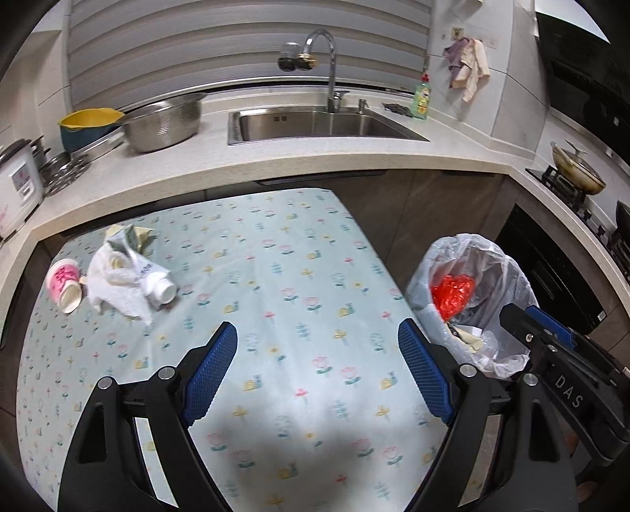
- The surface at (x=366, y=320) and the surface at (x=409, y=84): how much farther off is the second one?
- 67.0 centimeters
- Work out how far the surface at (x=366, y=320) is from the surface at (x=409, y=84).
- 123.4 centimeters
- Along the viewing direction, how far away is the surface at (x=431, y=356)?
- 8.3 centimeters
- Between the surface at (x=258, y=163) and the surface at (x=333, y=253), what's closest to the camera?
- The surface at (x=333, y=253)
- distance from the surface at (x=258, y=163) to the surface at (x=144, y=290)?
- 30.1 centimeters
- Which is nearer to us in this shot, the surface at (x=230, y=197) or the surface at (x=144, y=290)?
- The surface at (x=144, y=290)
